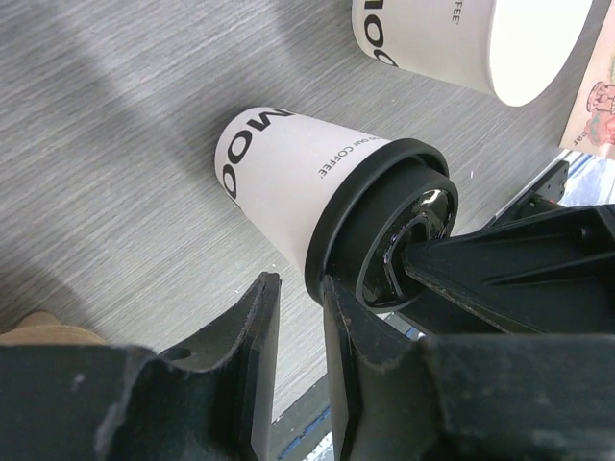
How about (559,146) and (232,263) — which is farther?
(559,146)

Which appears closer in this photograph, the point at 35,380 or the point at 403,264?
the point at 35,380

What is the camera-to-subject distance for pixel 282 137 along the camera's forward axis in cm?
18.0

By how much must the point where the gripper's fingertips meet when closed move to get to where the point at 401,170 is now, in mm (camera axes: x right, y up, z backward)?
(41, 43, -3)

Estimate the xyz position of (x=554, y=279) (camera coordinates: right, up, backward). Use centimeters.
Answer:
(9.9, -1.9, -15.0)

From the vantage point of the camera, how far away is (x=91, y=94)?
0.594 feet

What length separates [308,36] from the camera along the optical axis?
0.234m

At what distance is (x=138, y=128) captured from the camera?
0.654 ft

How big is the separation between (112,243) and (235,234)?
79mm

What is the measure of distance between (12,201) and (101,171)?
0.042 meters

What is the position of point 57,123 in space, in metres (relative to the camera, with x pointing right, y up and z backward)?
(-0.119, 0.052, -0.178)

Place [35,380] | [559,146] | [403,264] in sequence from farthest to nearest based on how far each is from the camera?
[559,146]
[403,264]
[35,380]

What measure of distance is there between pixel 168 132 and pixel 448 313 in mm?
179

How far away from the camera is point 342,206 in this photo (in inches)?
5.58

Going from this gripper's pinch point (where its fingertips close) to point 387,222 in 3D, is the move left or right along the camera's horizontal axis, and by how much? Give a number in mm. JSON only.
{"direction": "right", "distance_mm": 33}

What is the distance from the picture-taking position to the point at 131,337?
0.249 meters

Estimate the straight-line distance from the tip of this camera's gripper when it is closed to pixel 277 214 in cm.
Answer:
3.4

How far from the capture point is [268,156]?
177 millimetres

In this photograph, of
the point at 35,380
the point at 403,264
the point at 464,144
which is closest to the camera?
the point at 35,380

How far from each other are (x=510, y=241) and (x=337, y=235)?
7.9 centimetres

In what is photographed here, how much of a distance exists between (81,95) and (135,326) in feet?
0.475

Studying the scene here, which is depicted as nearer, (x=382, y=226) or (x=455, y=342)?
(x=455, y=342)

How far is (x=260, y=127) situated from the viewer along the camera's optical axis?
0.194 metres

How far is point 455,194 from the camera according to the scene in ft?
0.550

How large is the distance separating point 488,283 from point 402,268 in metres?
0.037

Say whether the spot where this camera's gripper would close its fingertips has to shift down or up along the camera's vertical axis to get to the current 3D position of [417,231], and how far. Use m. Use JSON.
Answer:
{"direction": "up", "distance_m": 0.018}

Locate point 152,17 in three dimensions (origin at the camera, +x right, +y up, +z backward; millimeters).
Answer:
(-76, 105, -182)
